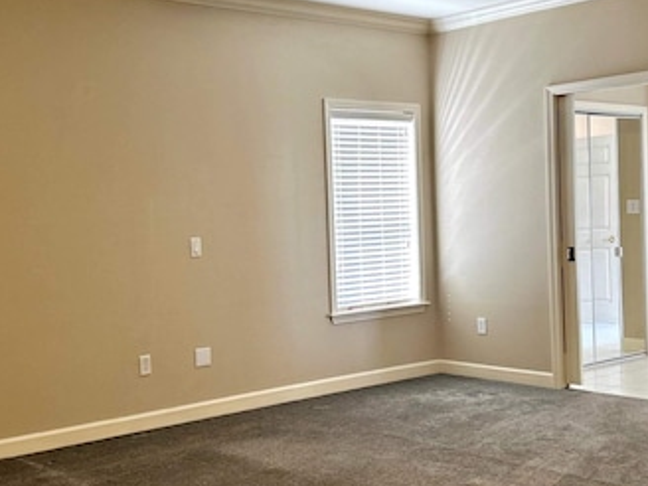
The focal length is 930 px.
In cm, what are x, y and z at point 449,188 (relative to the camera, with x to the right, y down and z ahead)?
(94, -41, 707)

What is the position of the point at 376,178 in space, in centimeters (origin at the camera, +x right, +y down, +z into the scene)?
(38, -47, 683)

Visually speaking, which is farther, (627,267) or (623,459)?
(627,267)

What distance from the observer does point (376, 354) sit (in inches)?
267

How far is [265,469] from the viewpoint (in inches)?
181

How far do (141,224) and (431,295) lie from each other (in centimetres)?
256

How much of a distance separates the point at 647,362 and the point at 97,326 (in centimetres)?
450

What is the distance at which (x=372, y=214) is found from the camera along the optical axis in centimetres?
679

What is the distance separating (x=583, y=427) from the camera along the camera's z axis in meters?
5.32

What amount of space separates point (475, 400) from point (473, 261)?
123 cm

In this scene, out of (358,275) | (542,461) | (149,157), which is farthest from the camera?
(358,275)

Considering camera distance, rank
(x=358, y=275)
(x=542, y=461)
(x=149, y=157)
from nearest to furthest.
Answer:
(x=542, y=461) → (x=149, y=157) → (x=358, y=275)

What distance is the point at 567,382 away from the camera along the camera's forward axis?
650 cm

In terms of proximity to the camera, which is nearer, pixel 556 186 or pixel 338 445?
pixel 338 445

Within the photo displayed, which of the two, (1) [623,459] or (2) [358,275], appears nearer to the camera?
(1) [623,459]

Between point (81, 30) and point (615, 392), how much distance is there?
4145 mm

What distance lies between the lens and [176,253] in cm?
567

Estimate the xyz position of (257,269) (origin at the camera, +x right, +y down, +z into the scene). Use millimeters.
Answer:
(-436, 175, 6083)

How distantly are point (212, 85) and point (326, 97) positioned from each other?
95 centimetres

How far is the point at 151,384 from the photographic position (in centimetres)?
555

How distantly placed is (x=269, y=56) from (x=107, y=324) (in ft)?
6.90

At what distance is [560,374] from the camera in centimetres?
647

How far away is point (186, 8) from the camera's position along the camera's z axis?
5.74 metres
